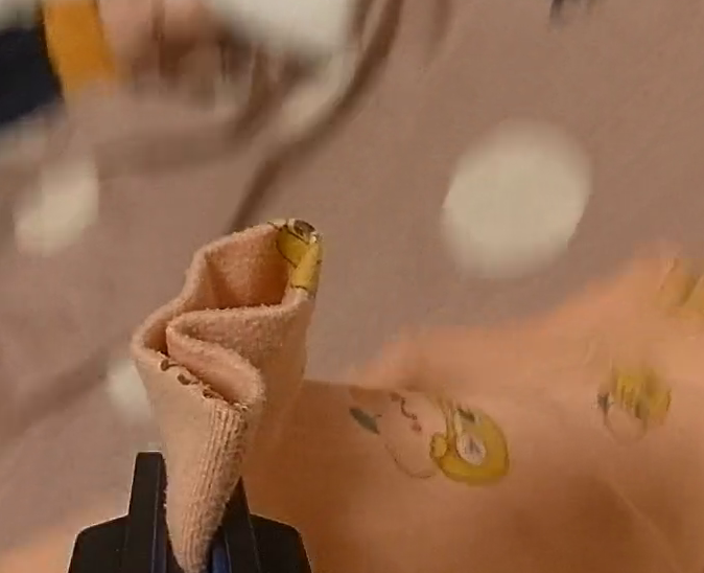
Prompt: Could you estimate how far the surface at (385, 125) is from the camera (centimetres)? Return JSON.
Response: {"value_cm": 32.2}

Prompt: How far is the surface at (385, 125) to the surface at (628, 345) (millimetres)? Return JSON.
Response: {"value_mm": 167}

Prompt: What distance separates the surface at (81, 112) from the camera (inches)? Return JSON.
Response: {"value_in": 14.4}

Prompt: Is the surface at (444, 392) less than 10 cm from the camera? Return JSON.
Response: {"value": false}

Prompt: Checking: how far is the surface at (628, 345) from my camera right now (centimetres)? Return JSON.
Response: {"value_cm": 21.3}

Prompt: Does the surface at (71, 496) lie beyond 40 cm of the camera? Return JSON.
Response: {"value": false}

